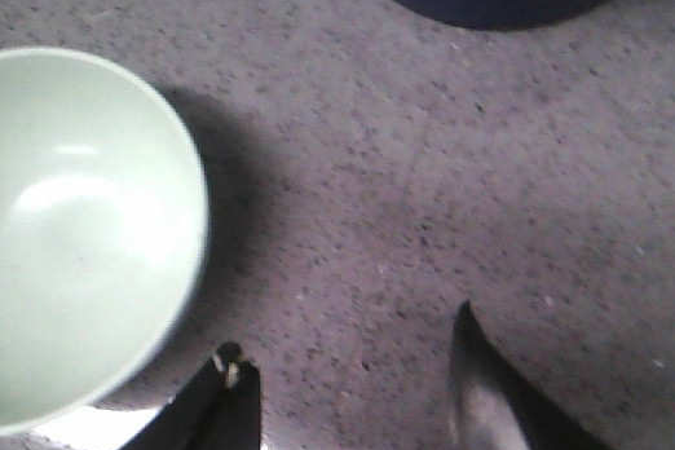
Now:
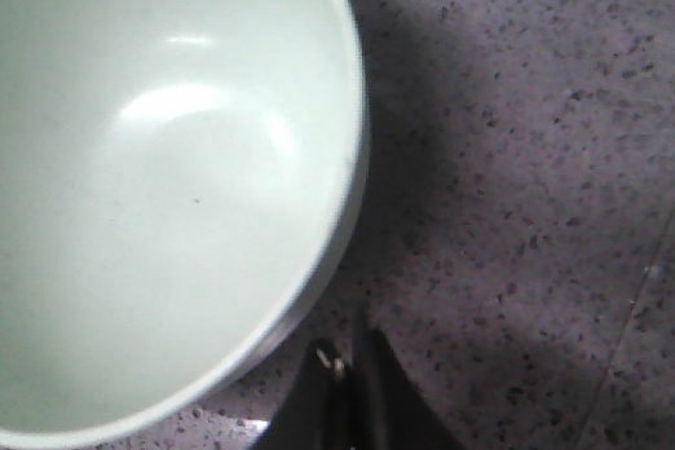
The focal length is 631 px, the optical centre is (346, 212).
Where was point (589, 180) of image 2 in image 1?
[345, 220]
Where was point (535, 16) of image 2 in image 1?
[308, 117]
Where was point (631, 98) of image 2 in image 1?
[367, 169]
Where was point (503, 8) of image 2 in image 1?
[288, 112]
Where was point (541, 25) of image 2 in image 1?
[311, 123]
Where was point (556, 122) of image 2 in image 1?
[325, 184]
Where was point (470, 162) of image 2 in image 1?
[275, 213]
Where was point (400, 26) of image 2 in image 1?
[221, 124]
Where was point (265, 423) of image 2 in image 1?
[151, 404]
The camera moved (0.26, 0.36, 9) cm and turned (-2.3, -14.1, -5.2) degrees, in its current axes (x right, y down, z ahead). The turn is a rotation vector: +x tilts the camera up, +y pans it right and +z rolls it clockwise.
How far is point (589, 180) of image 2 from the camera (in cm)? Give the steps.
Match in image 1: (345, 220)
Lens distortion: small
Without the rotation = (345, 220) rotated by (2.3, 14.1, 5.2) degrees = (504, 202)
Parallax in x = 504 - 589 = -85 px
Pixels from centre = 504 - 346 = 158 px
Depth = (focal length · move right - pixels from centre · move ahead) / parallax = (631 · 0.26 - 158 · 9) / (-85) = (164.06 - 1422) / (-85) = -1257.94 / (-85) = 14.8 cm
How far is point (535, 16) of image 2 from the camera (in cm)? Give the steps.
Match in image 1: (308, 117)
Lens distortion: small
Without the rotation = (308, 117) rotated by (2.3, 14.1, 5.2) degrees = (475, 93)
Parallax in y = 93 - 16 = 77 px
Pixels from centre = 93 - 212 = -119 px
Depth = (focal length · move down - pixels from centre · move ahead) / parallax = (631 · 0.36 - (-119) · 9) / 77 = (227.16 - (-1071)) / 77 = 1298.16 / 77 = 16.9 cm
